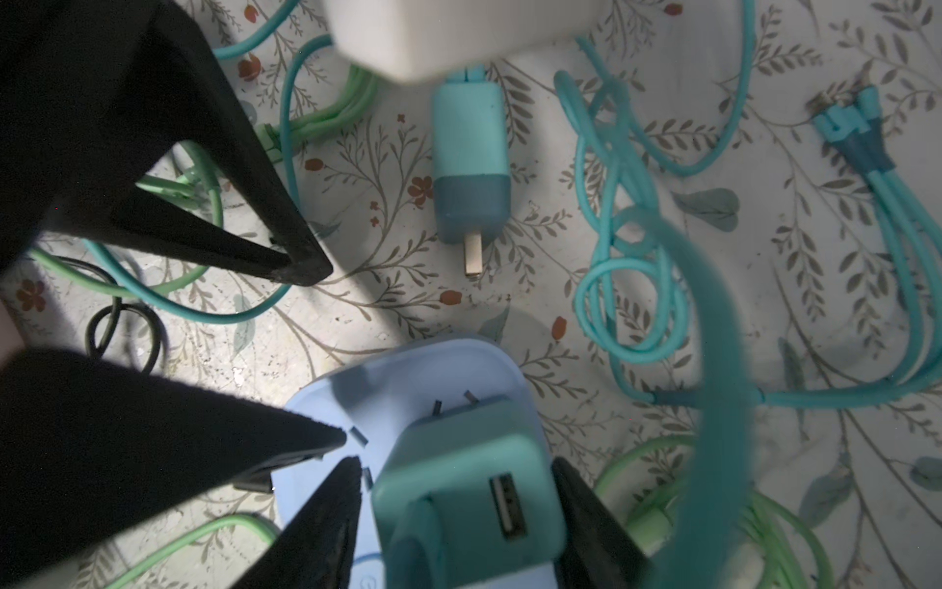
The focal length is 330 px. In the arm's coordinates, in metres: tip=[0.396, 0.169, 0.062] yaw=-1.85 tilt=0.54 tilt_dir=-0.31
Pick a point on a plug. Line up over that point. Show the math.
Plug: pixel (448, 509)
Where the gripper would land: (451, 476)
Error right in the image ≈ -0.001 m
Error up in the image ≈ 0.005 m (measured parallel to the ground, though from here the point appears below the landing spot)
Image right, in the arm's axes = (cos(yaw), sin(yaw)) = (cos(-1.85), sin(-1.85)) = (-0.276, -0.961)
Image up, in the arm's axes = (-sin(yaw), cos(yaw)) = (0.961, -0.276)
Move = error right × image right + error up × image up = -0.001 × (-0.276, -0.961) + 0.005 × (0.961, -0.276) = (0.005, 0.000) m
New position = tip + move = (0.396, 0.169) + (0.005, 0.000) = (0.401, 0.169) m
Length of the move = √(0.005² + 0.000²) = 0.005 m
Lined up already (within 0.02 m)? 0.005 < 0.02, so yes
